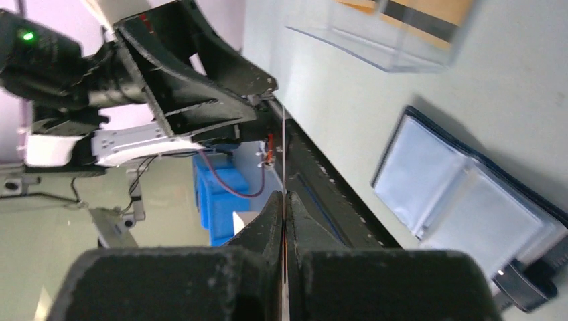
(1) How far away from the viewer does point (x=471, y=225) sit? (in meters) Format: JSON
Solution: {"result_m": 0.212}
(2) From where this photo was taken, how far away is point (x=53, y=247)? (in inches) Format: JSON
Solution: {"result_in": 60.7}
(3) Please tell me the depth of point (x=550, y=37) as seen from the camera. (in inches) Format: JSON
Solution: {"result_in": 6.7}
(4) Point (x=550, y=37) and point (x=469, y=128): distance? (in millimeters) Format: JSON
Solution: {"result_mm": 72}
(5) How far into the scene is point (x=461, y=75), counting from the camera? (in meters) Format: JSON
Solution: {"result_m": 0.222}
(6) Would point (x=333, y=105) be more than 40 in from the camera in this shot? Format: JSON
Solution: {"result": false}
